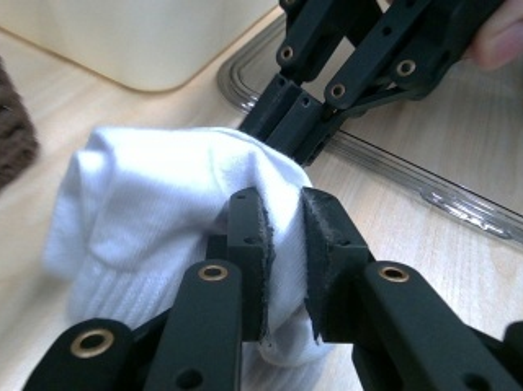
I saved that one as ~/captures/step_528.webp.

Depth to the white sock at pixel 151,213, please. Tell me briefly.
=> Its depth is about 8.2cm.
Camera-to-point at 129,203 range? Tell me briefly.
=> The depth is 8.2cm.
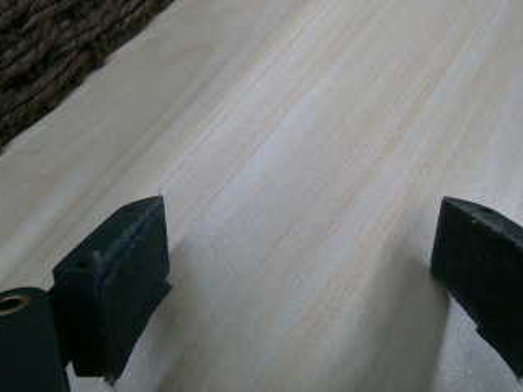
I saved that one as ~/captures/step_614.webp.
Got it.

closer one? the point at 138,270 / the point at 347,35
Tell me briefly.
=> The point at 138,270 is nearer the lens.
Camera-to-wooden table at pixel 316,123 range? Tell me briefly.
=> Estimated at 12.9cm.
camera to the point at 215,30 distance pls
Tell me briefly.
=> 15.4cm or so.
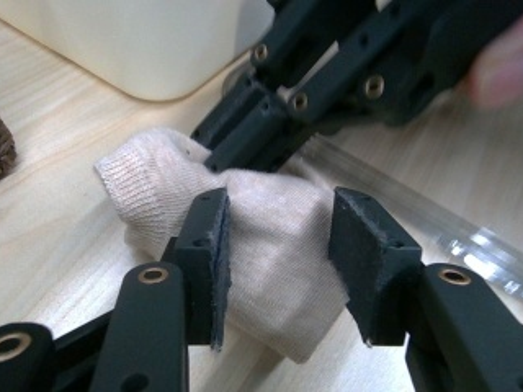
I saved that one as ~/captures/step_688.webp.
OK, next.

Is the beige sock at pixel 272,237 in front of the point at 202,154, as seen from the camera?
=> yes
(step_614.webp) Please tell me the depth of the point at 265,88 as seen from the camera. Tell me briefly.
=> Roughly 13.8cm.
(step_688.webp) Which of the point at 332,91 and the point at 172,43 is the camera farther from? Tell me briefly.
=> Farther: the point at 172,43
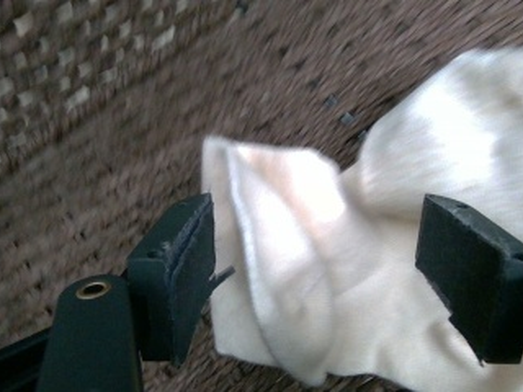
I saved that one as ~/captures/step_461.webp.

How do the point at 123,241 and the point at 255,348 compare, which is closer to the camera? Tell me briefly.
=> The point at 255,348, by the look of it.
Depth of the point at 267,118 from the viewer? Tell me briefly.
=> Looks like 16.1cm.
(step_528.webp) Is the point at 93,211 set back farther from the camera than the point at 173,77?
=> no
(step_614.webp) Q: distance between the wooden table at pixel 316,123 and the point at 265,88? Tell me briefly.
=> My estimate is 2.5cm.
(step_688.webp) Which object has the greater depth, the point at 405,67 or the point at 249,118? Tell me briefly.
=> It's the point at 249,118.
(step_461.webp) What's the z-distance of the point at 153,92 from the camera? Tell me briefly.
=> Approximately 17.3cm.
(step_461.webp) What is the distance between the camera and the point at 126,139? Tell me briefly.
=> 17.1cm, roughly.
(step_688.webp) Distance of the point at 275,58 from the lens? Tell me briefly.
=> Its depth is about 12.0cm.
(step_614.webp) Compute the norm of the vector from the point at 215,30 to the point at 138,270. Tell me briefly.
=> Around 12.0cm, point to point.
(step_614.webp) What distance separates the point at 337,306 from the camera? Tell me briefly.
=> Roughly 9.9cm from the viewpoint.
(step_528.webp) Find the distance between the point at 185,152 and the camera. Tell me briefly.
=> About 8.5cm.
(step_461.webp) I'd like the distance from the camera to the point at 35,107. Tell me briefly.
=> Around 15.9cm.
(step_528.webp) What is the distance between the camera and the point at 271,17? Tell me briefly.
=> Its depth is about 24.8cm.
